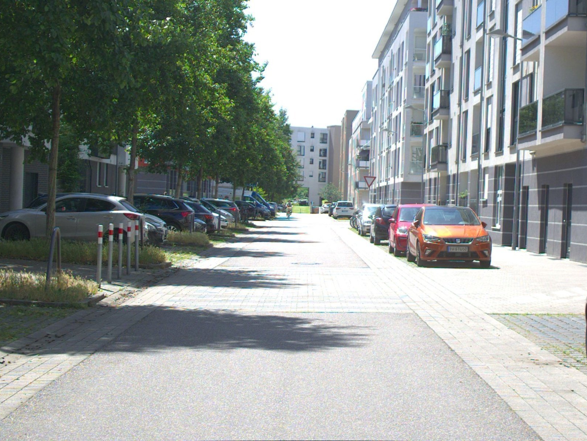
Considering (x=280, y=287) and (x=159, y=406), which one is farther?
(x=280, y=287)

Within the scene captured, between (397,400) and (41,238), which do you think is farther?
(41,238)

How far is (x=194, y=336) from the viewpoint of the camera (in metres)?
14.0

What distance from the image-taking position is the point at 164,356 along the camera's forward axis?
39.5 feet

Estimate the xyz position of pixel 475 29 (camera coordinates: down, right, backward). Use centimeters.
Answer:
(-902, 865, -5979)

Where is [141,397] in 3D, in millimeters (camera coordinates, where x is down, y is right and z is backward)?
(1338, -1162, -9592)

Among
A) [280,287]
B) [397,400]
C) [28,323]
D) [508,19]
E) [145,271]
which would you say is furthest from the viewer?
[508,19]

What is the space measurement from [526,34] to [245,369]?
36153 mm

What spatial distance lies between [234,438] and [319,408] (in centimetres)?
132

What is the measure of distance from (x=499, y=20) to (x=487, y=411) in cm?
4485

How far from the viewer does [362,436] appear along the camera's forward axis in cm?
817

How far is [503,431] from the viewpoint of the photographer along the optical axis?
8443 mm

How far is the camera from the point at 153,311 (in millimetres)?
17212

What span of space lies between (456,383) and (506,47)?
4067cm

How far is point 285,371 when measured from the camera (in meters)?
11.2

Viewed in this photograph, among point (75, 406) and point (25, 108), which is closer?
point (75, 406)

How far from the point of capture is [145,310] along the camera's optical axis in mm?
17195

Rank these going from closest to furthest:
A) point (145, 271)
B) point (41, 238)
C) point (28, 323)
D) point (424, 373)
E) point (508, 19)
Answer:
point (424, 373)
point (28, 323)
point (145, 271)
point (41, 238)
point (508, 19)

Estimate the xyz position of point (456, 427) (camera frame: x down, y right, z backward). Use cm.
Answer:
(139, 110, -850)

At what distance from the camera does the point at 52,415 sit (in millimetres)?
8745

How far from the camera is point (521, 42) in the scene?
4593 centimetres

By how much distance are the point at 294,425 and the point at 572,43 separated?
95.4ft

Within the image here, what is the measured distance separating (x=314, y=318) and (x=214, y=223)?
2880cm
